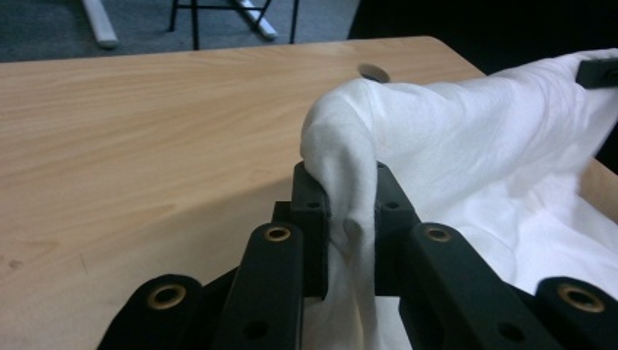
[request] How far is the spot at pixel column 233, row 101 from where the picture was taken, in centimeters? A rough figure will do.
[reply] I'd estimate 33 cm.
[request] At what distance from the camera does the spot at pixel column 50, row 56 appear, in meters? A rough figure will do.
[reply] I'd say 1.20 m.
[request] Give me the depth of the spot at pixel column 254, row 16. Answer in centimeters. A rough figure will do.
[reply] Depth: 179 cm.
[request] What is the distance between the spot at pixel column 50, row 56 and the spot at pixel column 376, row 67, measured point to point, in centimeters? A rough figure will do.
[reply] 135 cm or so.
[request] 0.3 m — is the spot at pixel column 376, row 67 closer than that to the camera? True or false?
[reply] False
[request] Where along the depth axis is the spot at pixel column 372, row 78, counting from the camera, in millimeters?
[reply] About 438 mm from the camera.
